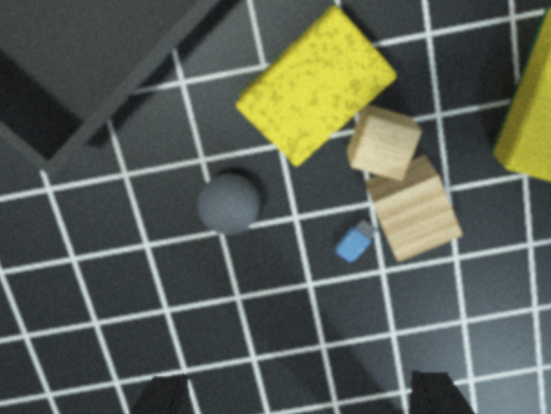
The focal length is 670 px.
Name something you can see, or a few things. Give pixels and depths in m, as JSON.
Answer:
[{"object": "sponge", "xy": [315, 85], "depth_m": 0.420}, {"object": "block", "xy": [383, 141], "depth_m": 0.433}, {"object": "plug", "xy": [356, 241], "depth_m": 0.491}, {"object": "ball", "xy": [228, 205], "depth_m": 0.447}]

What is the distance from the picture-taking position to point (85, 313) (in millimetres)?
527

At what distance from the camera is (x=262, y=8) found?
439 mm

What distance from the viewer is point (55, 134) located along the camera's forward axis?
438 mm

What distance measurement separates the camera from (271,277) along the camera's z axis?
0.51 meters

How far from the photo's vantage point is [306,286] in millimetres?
515

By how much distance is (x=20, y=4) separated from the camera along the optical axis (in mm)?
439

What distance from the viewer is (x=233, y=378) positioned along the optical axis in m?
0.55

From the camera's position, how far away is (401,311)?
52.2 cm
